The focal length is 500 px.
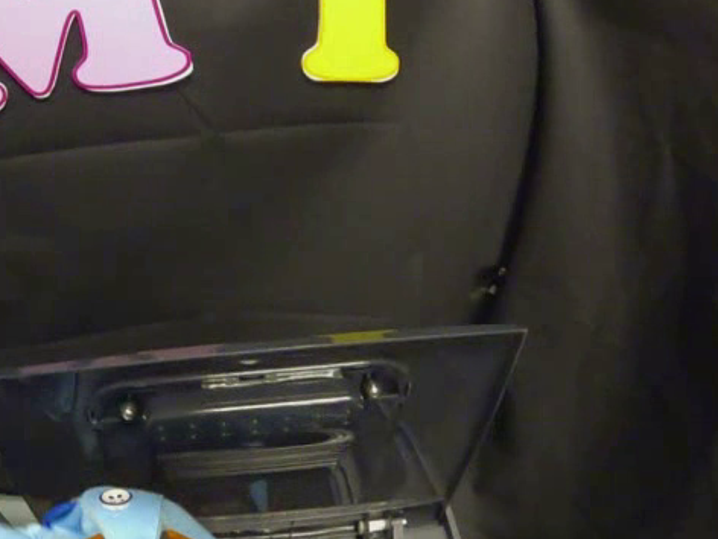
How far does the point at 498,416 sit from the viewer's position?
101.2cm

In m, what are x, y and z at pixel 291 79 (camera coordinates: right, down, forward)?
(-0.068, -0.298, 0.646)

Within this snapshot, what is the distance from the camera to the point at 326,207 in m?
0.771

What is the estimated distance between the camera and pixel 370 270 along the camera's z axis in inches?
34.09

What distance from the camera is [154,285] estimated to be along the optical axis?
2.380 feet

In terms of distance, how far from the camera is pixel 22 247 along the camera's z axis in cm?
60.2

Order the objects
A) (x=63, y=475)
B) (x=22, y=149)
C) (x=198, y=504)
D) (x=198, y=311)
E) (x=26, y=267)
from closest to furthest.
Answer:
(x=63, y=475)
(x=198, y=504)
(x=22, y=149)
(x=26, y=267)
(x=198, y=311)

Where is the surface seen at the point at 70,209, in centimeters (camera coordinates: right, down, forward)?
(-39.1, -10.7, 60.8)

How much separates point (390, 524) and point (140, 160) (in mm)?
587

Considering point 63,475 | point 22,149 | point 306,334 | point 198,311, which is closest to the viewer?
point 63,475

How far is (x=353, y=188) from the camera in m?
0.771

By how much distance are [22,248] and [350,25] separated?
2.012ft

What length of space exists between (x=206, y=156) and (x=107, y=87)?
173 mm

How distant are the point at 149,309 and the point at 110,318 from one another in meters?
0.069

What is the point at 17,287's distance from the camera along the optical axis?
24.64 inches

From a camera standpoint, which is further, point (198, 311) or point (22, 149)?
point (198, 311)

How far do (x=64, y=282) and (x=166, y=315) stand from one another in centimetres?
18.0

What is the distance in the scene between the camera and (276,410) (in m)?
0.313

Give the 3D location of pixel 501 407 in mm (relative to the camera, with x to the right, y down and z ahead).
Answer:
(325, 306, 1004)

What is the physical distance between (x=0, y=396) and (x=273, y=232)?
545mm

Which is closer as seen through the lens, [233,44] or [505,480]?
[233,44]

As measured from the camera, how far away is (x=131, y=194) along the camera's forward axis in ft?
2.090
